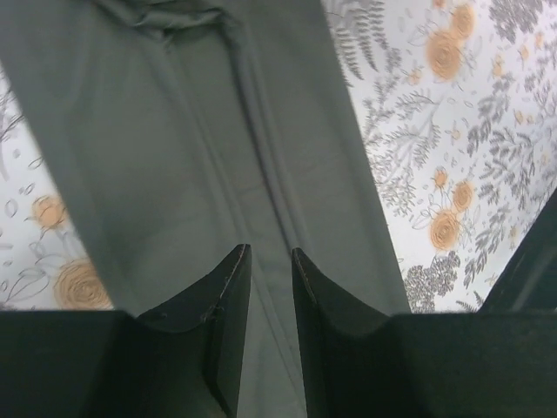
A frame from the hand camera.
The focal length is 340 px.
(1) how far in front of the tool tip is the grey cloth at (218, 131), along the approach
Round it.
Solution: About 12 cm along the axis.
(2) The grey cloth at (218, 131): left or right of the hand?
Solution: left
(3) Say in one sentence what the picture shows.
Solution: The picture shows a black gripper above a dark grey-green fabric item spread on a white floral-patterned surface.
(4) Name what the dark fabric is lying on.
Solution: A white floral-patterned surface
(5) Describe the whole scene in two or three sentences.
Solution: A dark grey-green piece of fabric with long creases or straps running along it lies diagonally across a white surface printed with orange flowers and greyish leaf sprigs. Two black gripper fingers reach in from the bottom of the view, and a dark area shows at the right edge.
